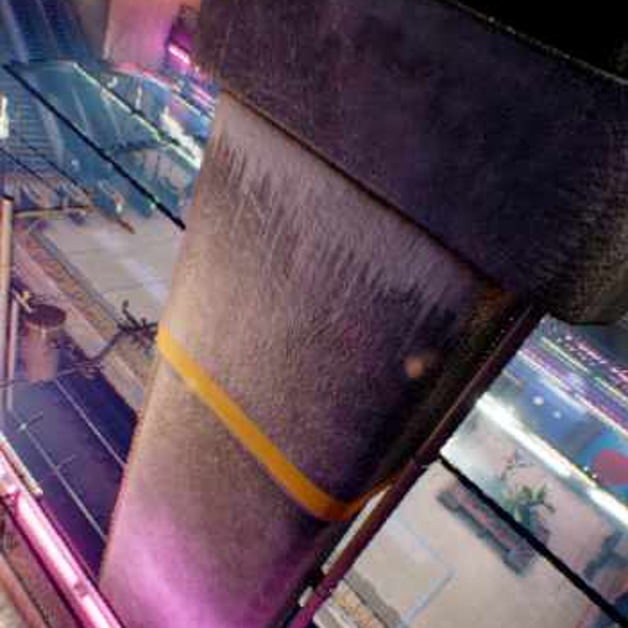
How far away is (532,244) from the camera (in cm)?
388

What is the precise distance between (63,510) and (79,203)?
52.9ft

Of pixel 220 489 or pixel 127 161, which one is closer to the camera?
pixel 220 489

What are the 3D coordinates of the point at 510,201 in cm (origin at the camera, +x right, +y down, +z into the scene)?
(126, -70, 389)

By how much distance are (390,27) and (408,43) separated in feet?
0.62

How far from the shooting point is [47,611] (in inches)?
292

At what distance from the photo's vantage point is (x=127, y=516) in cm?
868

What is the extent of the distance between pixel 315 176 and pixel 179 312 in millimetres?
2522

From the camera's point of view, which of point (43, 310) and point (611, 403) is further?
point (611, 403)

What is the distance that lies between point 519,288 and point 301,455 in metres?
2.82

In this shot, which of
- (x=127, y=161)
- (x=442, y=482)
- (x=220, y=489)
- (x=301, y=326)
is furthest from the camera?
(x=127, y=161)

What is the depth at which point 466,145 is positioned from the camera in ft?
13.2

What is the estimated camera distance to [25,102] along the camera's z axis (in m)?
32.2

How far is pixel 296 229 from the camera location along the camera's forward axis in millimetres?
5213

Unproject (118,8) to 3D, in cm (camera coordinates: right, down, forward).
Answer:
(-1112, -1700, 3395)

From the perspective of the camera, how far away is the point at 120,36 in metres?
34.9

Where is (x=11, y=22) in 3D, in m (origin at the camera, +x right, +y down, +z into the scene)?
(-16.56, -15.65, 32.38)

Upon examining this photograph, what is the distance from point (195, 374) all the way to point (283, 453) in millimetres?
1488

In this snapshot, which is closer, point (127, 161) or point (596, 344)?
point (596, 344)

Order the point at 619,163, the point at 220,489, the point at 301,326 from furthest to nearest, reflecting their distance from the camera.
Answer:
the point at 220,489 → the point at 301,326 → the point at 619,163

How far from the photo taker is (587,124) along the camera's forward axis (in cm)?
355

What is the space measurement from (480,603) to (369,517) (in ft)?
50.8

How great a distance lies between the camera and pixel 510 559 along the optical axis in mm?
20789
